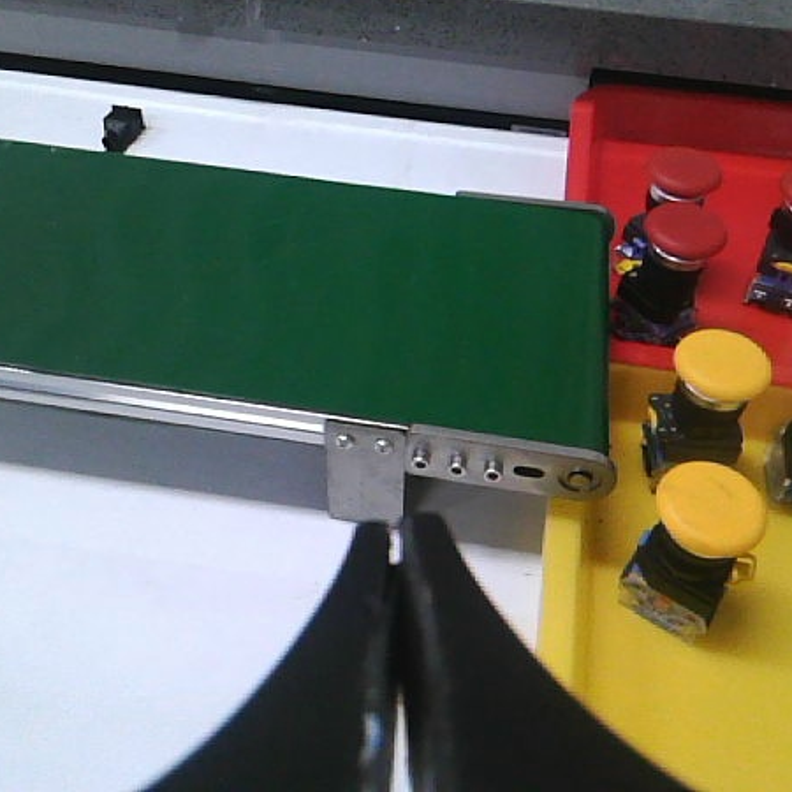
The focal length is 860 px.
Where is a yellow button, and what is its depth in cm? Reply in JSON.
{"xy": [710, 509], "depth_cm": 30.5}
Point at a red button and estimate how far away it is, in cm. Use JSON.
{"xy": [683, 229], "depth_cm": 40.8}
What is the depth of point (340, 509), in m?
0.382
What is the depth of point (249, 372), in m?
0.354
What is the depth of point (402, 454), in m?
0.344
